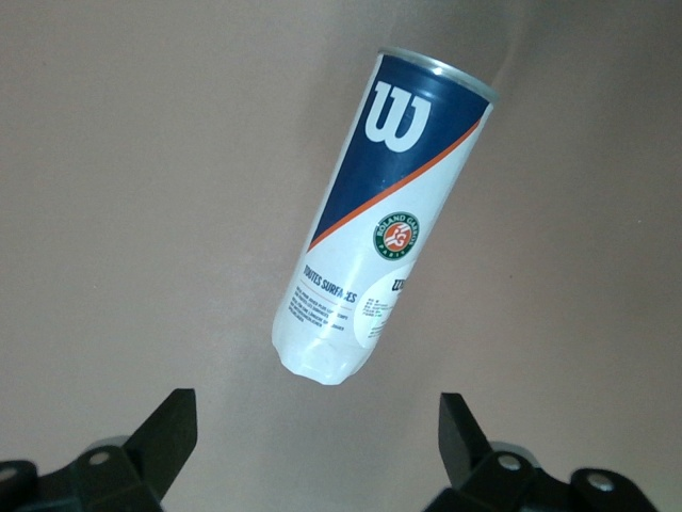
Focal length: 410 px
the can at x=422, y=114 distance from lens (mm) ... 216
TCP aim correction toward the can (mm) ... 51 to the right, then 134 up
